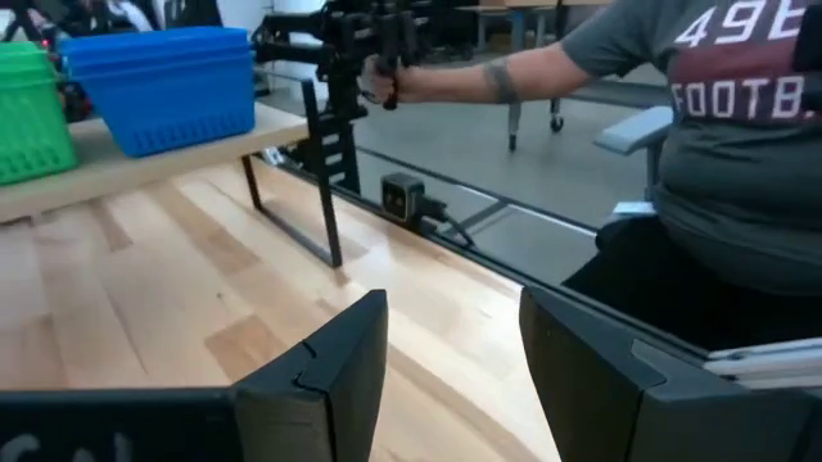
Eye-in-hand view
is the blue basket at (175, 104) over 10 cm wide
no

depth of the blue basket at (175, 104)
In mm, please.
roughly 291 mm

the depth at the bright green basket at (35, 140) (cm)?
roughly 25.8 cm

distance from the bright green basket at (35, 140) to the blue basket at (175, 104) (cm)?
roughly 8.3 cm

